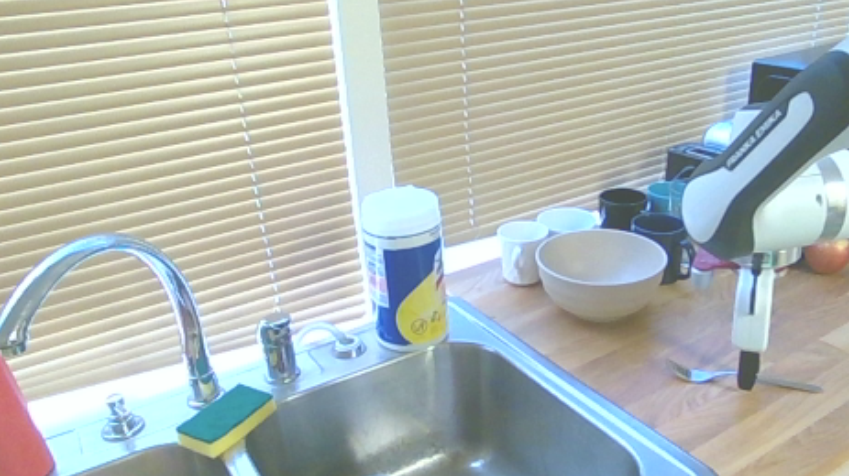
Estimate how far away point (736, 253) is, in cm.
67.9
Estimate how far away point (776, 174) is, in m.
0.591
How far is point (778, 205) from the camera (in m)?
0.660
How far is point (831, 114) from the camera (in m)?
0.529
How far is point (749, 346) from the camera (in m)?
0.773
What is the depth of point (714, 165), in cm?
66.7
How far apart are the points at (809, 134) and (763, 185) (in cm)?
6.8
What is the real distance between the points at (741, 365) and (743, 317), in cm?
11.5
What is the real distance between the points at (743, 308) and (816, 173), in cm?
16.7
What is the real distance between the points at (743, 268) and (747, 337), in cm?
8.0
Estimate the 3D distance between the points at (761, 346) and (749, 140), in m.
0.264
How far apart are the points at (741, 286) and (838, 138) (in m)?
0.259
